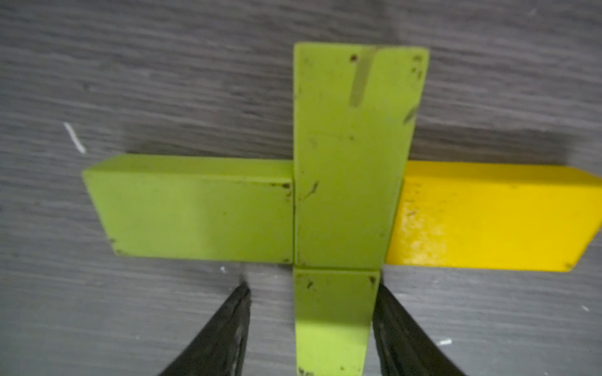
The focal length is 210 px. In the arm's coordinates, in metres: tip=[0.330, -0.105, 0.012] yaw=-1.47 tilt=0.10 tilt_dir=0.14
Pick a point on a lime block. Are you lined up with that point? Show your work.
Lime block: at (334, 319)
Spot straight below the gripper: (307, 299)
Error right in the image ≈ 0.010 m
Error up in the image ≈ 0.010 m (as if seen from straight overhead; perspective puts the point's pixel below the landing spot)
Image right, in the arm's axes = (cos(yaw), sin(yaw)) = (cos(-1.47), sin(-1.47)) = (0.101, -0.995)
Image up, in the arm's axes = (-sin(yaw), cos(yaw)) = (0.995, 0.101)
Move = error right · image right + error up · image up = 0.010 · (0.101, -0.995) + 0.010 · (0.995, 0.101) = (0.011, -0.009) m
Goal = tip + move = (0.330, -0.105) + (0.011, -0.009) = (0.341, -0.114) m
Length of the move = √(0.011² + (-0.009)²) = 0.014 m
Lined up (within 0.02 m)? 0.014 < 0.02, so yes
